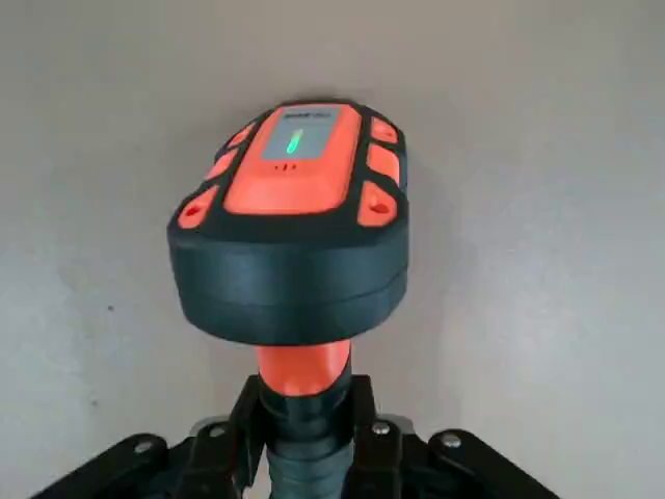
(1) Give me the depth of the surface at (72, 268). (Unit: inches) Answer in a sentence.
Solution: In camera coordinates, the surface at (72, 268) has a depth of 7.6 in.
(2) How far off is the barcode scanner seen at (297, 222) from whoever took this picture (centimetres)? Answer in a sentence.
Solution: The distance from the camera to the barcode scanner seen at (297, 222) is 10.4 cm.
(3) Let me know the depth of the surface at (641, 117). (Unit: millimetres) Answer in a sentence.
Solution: The camera is separated from the surface at (641, 117) by 179 mm.
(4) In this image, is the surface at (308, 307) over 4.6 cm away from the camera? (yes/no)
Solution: Yes.
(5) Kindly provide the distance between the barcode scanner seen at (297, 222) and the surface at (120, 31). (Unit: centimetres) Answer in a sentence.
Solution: From the barcode scanner seen at (297, 222) to the surface at (120, 31) it is 13.4 cm.
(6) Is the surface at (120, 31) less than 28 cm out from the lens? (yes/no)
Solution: Yes.
